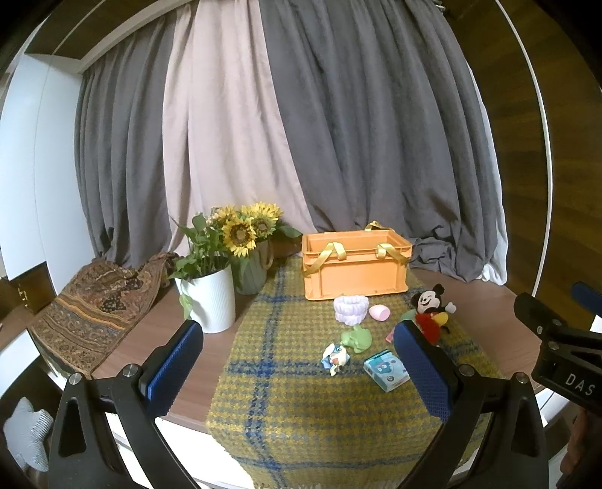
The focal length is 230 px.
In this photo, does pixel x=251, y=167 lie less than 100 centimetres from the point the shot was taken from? Yes.
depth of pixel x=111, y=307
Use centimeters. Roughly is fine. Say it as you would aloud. Fifty-six centimetres.
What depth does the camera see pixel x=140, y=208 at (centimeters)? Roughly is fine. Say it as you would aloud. Seventy-two centimetres.
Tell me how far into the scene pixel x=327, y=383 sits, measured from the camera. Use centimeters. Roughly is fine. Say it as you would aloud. Thirty-four centimetres.
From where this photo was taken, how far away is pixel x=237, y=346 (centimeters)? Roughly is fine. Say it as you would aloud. Forty-five centimetres.
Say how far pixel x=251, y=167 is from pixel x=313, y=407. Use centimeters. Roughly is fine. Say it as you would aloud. Sixty-nine centimetres.
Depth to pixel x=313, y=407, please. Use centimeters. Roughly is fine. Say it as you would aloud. Thirty centimetres.
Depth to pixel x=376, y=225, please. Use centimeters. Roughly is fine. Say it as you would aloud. Seventy-one centimetres.
